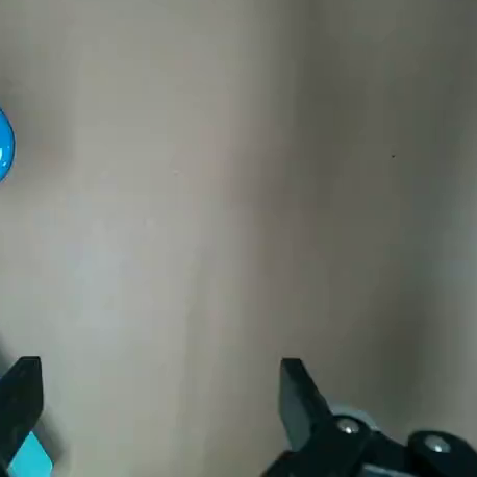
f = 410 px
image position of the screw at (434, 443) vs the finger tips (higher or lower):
lower
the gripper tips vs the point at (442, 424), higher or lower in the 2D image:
higher
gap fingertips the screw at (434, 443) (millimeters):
93
